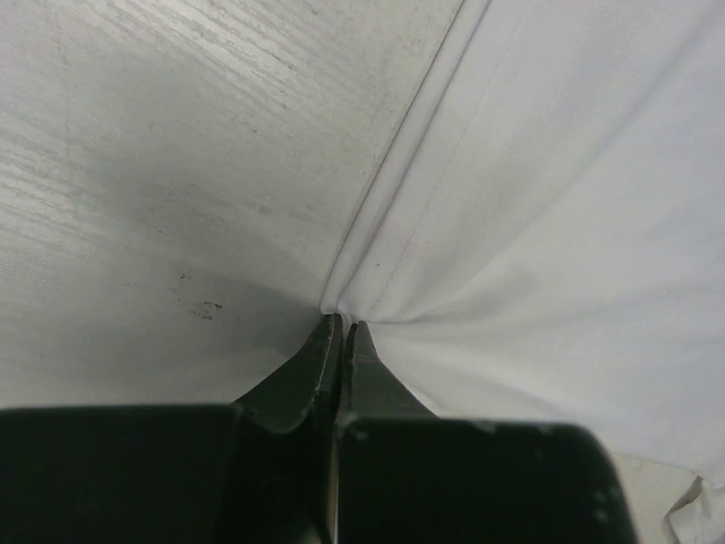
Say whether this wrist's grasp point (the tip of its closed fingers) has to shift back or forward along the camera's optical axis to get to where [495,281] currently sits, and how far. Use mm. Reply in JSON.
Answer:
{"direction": "forward", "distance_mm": 25}

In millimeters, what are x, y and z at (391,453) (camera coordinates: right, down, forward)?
(2, 12, 31)

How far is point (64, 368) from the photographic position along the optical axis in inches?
4.81

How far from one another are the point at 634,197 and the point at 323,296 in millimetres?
145

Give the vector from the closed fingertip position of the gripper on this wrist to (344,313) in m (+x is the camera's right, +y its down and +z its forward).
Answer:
(0.000, -0.005, 0.001)

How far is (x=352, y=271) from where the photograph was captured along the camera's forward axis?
0.15m

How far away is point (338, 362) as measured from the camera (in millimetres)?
106

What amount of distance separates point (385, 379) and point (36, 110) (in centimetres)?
9.8

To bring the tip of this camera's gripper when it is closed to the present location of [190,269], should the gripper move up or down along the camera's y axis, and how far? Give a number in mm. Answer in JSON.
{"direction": "up", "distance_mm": 19}

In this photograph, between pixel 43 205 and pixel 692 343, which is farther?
pixel 692 343

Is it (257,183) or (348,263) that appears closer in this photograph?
(257,183)

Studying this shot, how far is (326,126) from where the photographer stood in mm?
126

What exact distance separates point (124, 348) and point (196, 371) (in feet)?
0.07

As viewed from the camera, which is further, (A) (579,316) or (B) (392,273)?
(A) (579,316)

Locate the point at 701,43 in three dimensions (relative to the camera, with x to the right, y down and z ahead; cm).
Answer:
(13.2, -9.0, 17.1)

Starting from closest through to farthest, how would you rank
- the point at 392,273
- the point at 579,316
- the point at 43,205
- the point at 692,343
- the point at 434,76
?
1. the point at 43,205
2. the point at 434,76
3. the point at 392,273
4. the point at 579,316
5. the point at 692,343

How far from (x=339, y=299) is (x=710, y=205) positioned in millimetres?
192

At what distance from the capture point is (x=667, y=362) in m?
0.25

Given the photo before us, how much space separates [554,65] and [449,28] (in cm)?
4.3

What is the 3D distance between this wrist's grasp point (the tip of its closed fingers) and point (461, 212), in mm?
57

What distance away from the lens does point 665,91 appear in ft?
0.58

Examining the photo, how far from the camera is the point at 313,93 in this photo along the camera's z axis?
121 mm

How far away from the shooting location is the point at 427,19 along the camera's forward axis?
12.5cm

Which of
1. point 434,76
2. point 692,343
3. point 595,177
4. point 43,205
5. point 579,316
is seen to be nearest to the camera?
point 43,205

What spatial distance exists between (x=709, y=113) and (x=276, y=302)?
19.8 cm

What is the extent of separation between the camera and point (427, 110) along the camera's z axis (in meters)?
0.14

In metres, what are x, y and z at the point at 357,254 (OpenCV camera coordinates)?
(-0.001, -0.007, 0.144)
